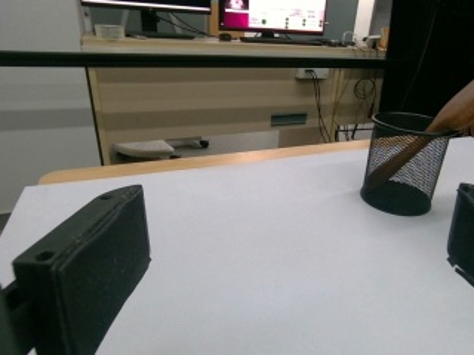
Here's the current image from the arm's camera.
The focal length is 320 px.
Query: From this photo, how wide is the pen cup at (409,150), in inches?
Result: roughly 2.9 inches
